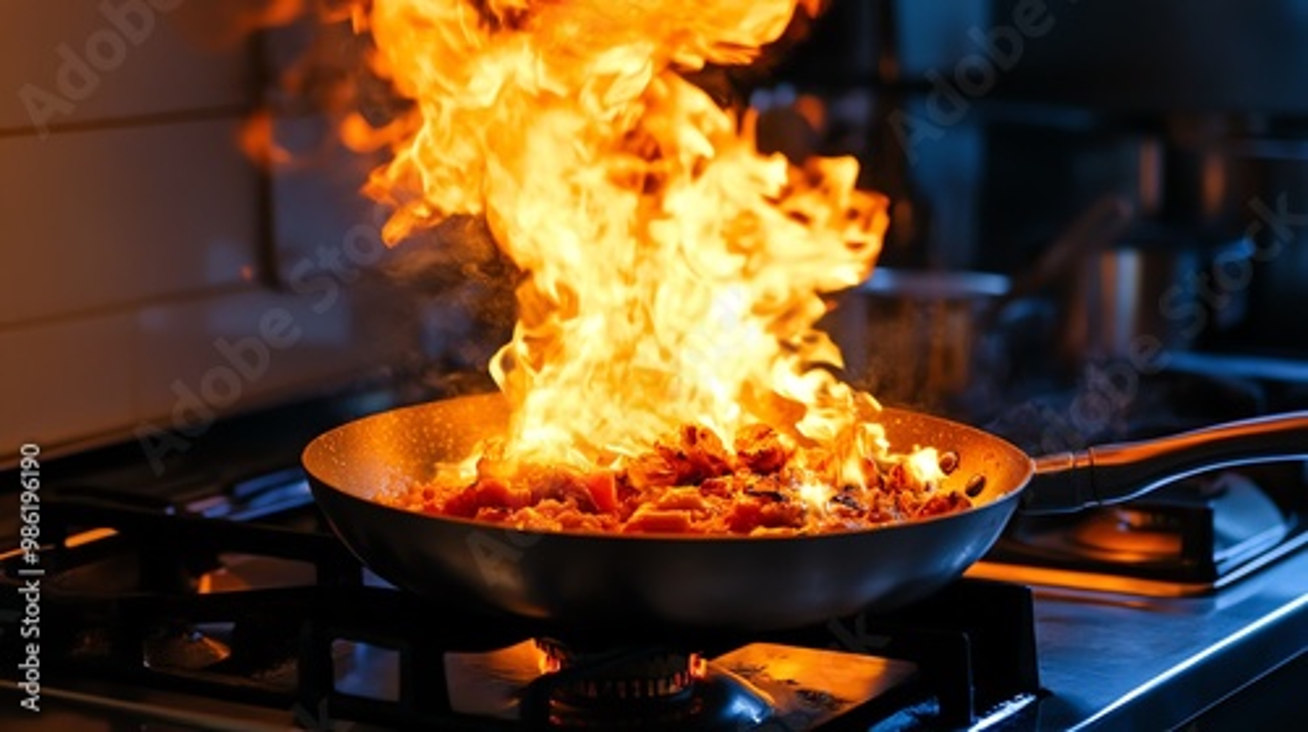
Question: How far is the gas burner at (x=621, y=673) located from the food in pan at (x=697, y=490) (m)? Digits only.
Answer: 0.09

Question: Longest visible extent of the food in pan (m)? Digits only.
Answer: 0.23

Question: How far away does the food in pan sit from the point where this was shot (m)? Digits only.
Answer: 1.40

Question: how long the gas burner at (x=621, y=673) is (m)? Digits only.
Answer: 0.06

